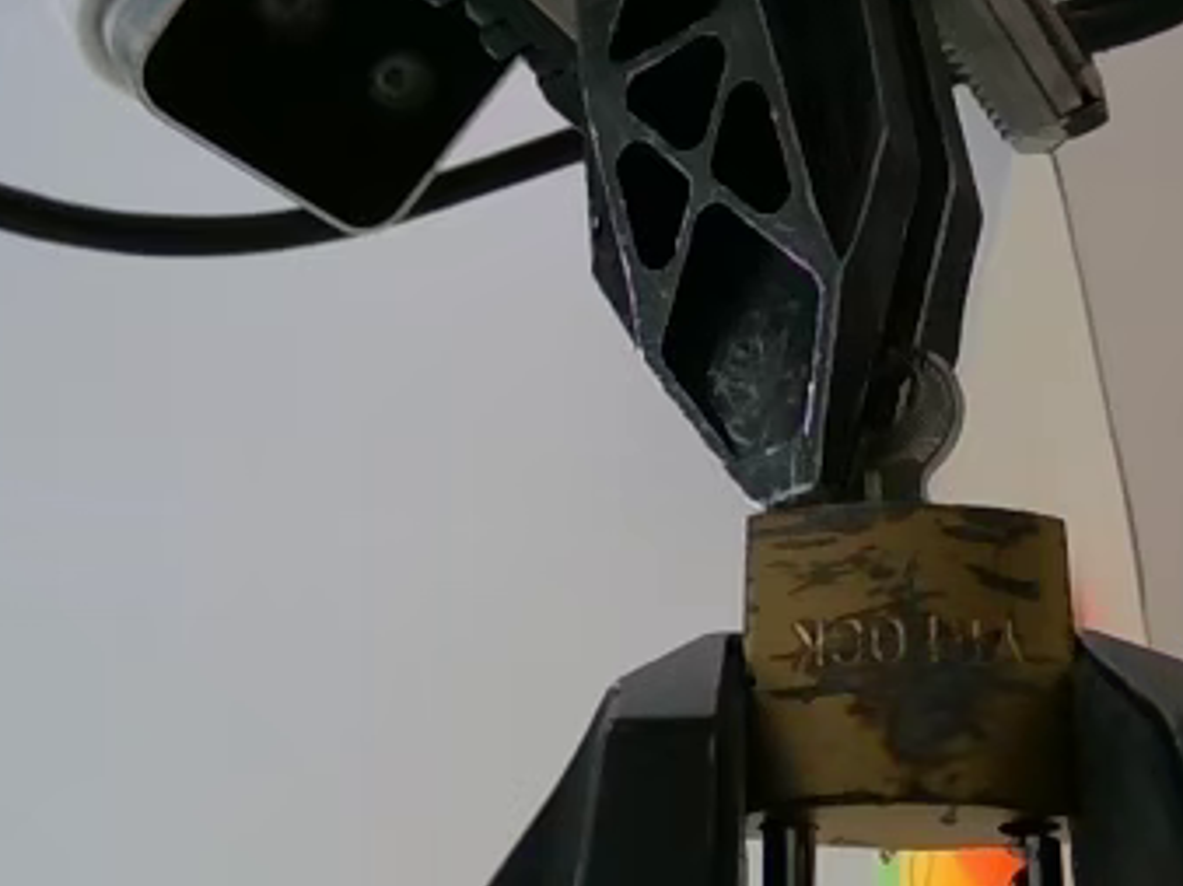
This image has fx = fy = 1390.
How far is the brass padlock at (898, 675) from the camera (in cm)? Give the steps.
Real size ≈ 2.1 cm
Edges: (754, 675), (1069, 675)
Size in the image = 1069 − 754 = 315 px
Depth = focal length × real size ÷ size in the image = 1390 × 2.1 ÷ 315 = 9.3 cm
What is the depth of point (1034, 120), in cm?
13.6
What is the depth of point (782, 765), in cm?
8.9
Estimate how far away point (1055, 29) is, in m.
0.129
